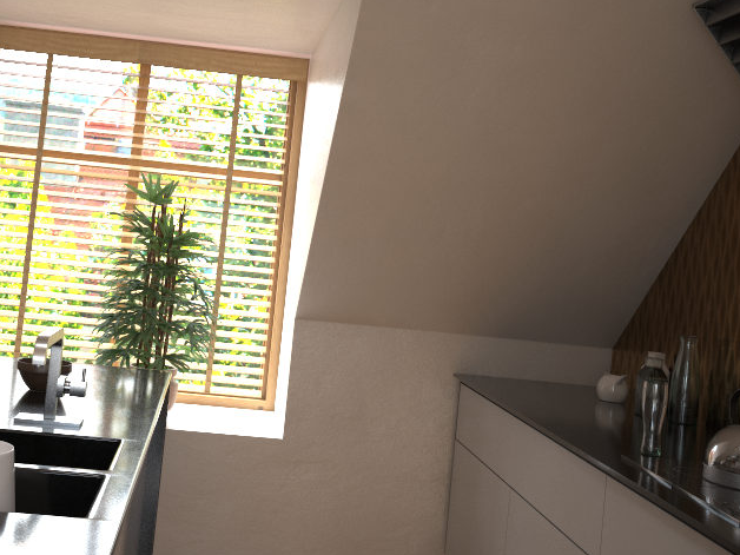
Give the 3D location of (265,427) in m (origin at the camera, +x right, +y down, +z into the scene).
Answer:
(-0.42, 0.60, 4.26)

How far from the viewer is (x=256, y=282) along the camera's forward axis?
4.56 meters

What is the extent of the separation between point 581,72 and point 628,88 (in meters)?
0.16

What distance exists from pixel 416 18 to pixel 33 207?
87.6 inches

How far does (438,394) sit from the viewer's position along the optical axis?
4.14 meters

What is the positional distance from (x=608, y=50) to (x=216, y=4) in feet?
4.66

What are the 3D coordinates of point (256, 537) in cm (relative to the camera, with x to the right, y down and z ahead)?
(-44, 99, 406)

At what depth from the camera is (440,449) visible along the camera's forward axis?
4.15m

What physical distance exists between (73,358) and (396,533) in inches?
63.0

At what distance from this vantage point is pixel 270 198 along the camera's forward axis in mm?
4676

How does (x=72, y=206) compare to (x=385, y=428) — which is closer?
(x=385, y=428)

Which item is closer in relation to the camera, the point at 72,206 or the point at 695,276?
the point at 695,276

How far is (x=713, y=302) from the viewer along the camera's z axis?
343 cm

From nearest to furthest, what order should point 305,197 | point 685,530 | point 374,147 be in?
point 685,530
point 374,147
point 305,197

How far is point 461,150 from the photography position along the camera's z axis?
3318 millimetres

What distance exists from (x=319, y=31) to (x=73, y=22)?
108cm

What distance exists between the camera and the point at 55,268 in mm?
4554

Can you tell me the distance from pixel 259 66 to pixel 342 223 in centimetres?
122

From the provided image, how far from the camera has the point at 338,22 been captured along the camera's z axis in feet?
11.2

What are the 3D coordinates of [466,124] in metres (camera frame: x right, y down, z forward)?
(0.30, -0.47, 3.23)

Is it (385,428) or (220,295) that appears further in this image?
(220,295)

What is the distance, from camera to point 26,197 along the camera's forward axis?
4.52 metres

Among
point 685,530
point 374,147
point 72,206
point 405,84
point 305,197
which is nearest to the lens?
point 685,530
